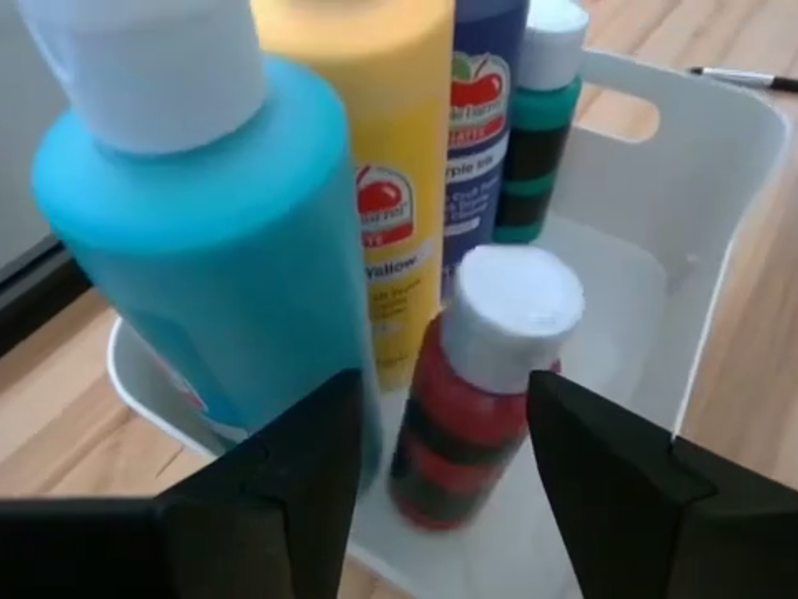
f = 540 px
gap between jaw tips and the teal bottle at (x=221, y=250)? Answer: 5.7cm
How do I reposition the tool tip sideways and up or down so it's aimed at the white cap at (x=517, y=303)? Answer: 1.3cm to the right, then 2.0cm up
